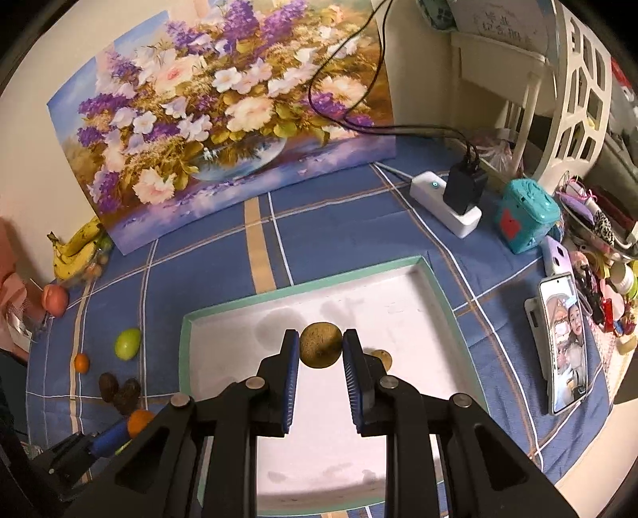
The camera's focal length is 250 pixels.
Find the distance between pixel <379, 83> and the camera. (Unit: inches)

12.1 inches

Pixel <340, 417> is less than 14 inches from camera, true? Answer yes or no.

yes

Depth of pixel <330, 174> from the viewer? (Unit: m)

0.408 metres

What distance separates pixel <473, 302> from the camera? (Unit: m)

0.246 metres

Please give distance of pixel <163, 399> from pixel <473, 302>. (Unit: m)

0.398 metres

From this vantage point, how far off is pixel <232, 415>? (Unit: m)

0.061 metres

